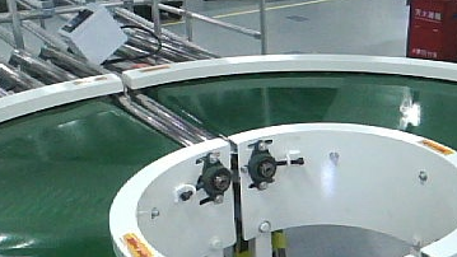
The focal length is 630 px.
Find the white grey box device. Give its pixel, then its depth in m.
(94, 31), 2.008 m
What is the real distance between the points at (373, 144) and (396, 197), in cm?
12.2
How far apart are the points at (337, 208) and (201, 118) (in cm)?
39.3
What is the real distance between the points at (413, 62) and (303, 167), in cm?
59.2
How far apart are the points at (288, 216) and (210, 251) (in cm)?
19.1
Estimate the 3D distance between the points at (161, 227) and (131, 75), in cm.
68.3
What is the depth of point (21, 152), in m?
1.306
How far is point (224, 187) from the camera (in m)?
1.221
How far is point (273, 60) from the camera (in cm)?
176.5
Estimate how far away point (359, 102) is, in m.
1.574
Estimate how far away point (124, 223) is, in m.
0.955
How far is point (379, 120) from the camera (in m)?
1.466
